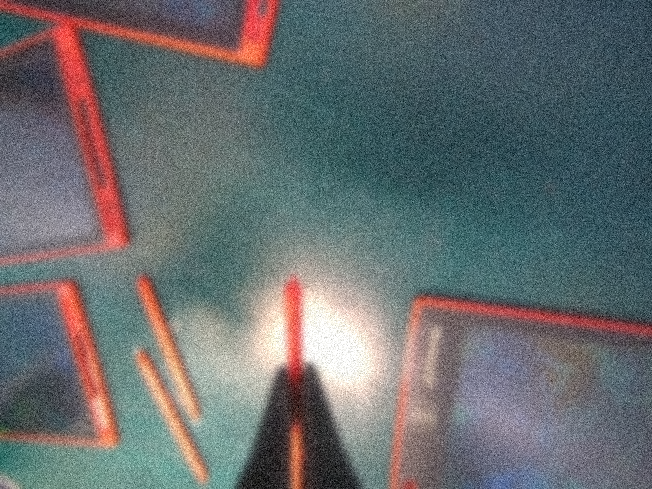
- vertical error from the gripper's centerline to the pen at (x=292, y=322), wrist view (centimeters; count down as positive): -2.6
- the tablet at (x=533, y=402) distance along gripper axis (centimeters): 3.8
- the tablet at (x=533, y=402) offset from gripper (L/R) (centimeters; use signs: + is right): +13.9
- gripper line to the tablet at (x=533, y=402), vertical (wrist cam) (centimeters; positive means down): +6.7
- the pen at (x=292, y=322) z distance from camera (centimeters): 8.4
